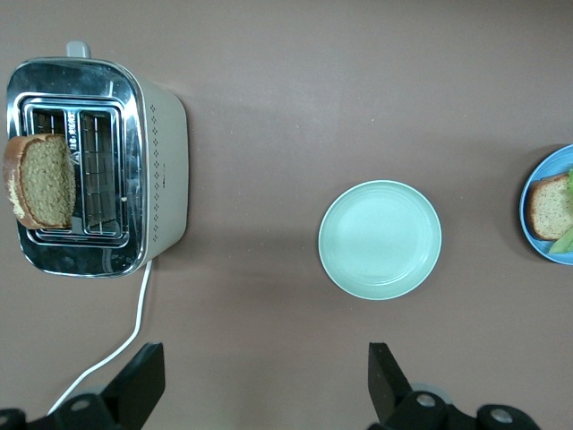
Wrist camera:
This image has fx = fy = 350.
[request] Tell me: right or left, which direction moves the gripper toward the bread slice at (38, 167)?
[reply] left
[request] Which is it in the photo: is the blue plate at (380, 230) to the left or to the right of the bread slice?
[reply] right
[request] Getting the toaster to the blue plate at (380, 230) means moving it which way on screen, right or left?
[reply] right
